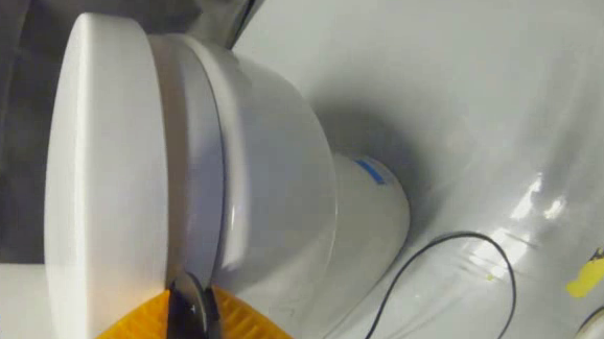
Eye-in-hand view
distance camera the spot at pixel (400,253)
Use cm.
50.5 cm
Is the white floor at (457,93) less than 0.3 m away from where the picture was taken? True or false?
false
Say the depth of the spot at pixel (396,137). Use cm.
55.8 cm
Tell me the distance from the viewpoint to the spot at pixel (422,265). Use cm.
46.9 cm
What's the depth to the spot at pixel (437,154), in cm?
50.2 cm
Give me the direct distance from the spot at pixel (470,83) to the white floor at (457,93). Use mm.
31 mm
